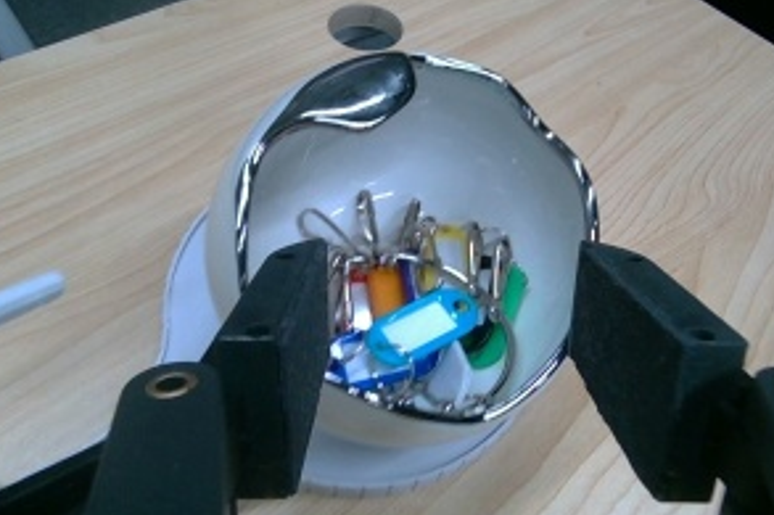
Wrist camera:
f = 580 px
For grasp planning: is the width of the blue key tag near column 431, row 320 more than 0.9 cm?
(A) Yes
(B) No
A
How far should the blue key tag near column 431, row 320 move left/right, up/down and forward/back, in the camera's frame, to reach where the bowl near column 405, row 128 is?
(A) left 1.0 cm, up 7.7 cm and forward 1.6 cm
(B) left 1.0 cm, down 7.7 cm and forward 1.6 cm
A
